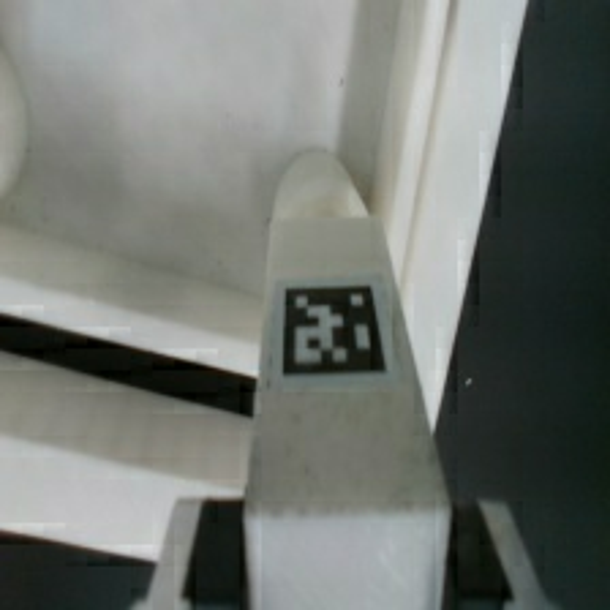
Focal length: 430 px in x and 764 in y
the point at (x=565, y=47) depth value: 16.1 cm
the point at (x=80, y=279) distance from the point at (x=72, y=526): 4.7 cm
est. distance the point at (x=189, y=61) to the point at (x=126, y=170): 3.0 cm
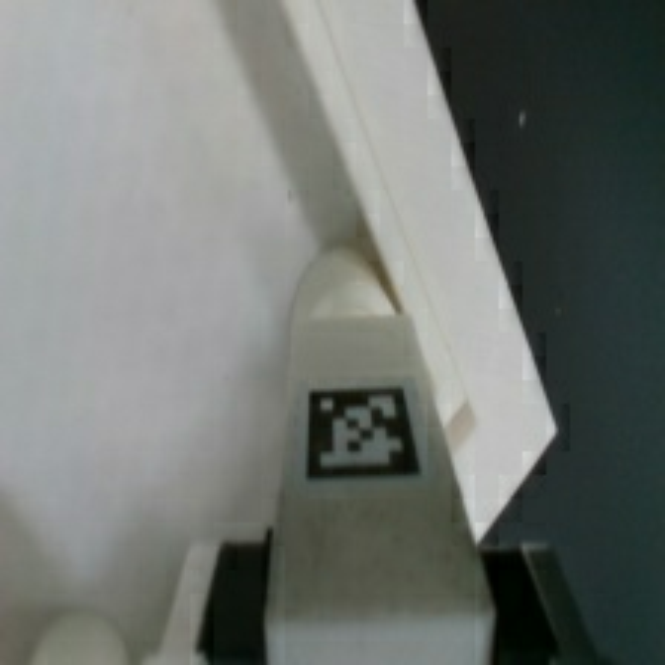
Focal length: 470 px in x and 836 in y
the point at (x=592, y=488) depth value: 18.9 cm
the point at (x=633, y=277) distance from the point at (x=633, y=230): 1.0 cm
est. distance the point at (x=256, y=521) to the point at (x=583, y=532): 13.2 cm
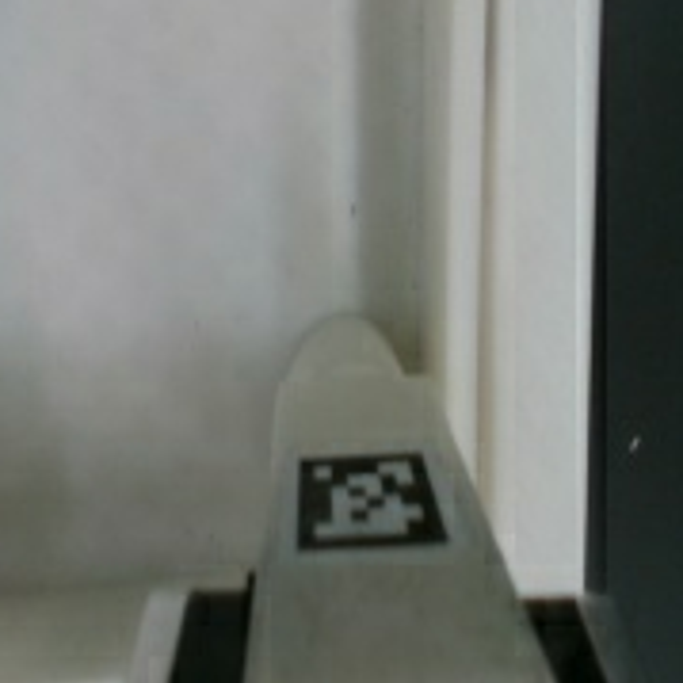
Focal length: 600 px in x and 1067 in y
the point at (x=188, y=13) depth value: 13.0 cm
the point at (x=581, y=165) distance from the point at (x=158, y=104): 8.9 cm
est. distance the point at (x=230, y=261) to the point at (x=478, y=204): 5.7 cm
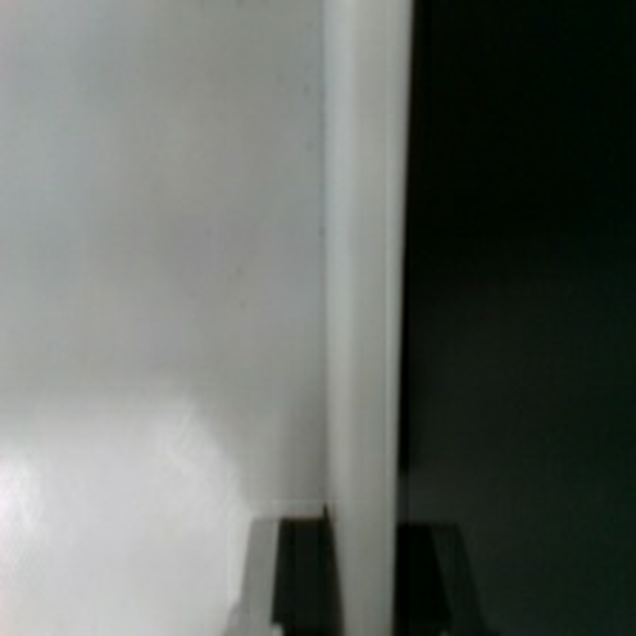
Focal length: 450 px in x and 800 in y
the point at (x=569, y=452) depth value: 9.9 cm
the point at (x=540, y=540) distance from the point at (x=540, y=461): 1.2 cm
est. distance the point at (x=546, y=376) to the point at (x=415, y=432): 2.8 cm
